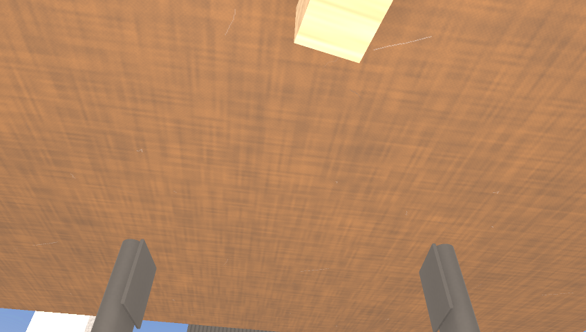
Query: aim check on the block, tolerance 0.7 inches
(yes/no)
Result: No.
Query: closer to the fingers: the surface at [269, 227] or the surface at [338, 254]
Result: The surface at [269, 227].
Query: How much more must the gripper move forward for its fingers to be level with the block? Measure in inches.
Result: 4 inches.
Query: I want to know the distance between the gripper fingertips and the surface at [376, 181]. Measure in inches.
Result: 8 inches.
